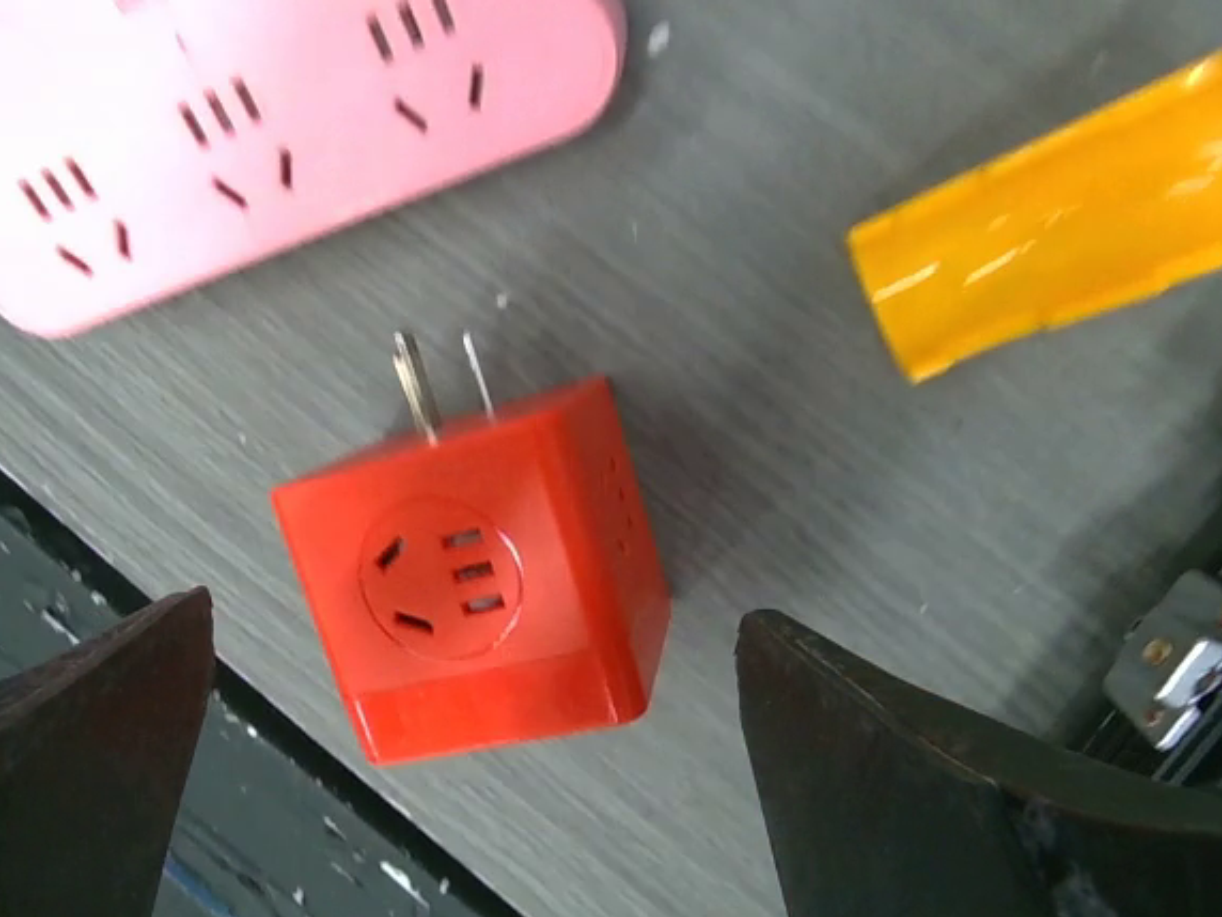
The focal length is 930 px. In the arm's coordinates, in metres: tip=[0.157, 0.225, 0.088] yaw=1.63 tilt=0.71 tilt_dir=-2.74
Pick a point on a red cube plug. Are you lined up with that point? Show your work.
Red cube plug: at (477, 576)
Spot straight below the gripper: (499, 591)
Error right in the image ≈ -0.004 m
Error up in the image ≈ 0.003 m
Image right, in the arm's axes = (cos(yaw), sin(yaw)) = (cos(1.63), sin(1.63)) = (-0.059, 0.998)
Image up, in the arm's axes = (-sin(yaw), cos(yaw)) = (-0.998, -0.059)
Move = error right · image right + error up · image up = -0.004 · (-0.059, 0.998) + 0.003 · (-0.998, -0.059) = (-0.003, -0.004) m
Target = tip + move = (0.157, 0.225) + (-0.003, -0.004) = (0.154, 0.221) m
Length of the move = √((-0.003)² + (-0.004)²) = 0.005 m
Lined up (within 0.02 m)? 0.005 < 0.02, so yes
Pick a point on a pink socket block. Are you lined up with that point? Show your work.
Pink socket block: at (263, 129)
Spot straight below the gripper: (499, 591)
Error right in the image ≈ -0.053 m
Error up in the image ≈ 0.083 m
Image right, in the arm's axes = (cos(yaw), sin(yaw)) = (cos(1.63), sin(1.63)) = (-0.059, 0.998)
Image up, in the arm's axes = (-sin(yaw), cos(yaw)) = (-0.998, -0.059)
Move = error right · image right + error up · image up = -0.053 · (-0.059, 0.998) + 0.083 · (-0.998, -0.059) = (-0.080, -0.058) m
Target = tip + move = (0.157, 0.225) + (-0.080, -0.058) = (0.077, 0.167) m
Length of the move = √((-0.080)² + (-0.058)²) = 0.099 m
Lined up (within 0.02 m)? 0.099 ≥ 0.02, so no
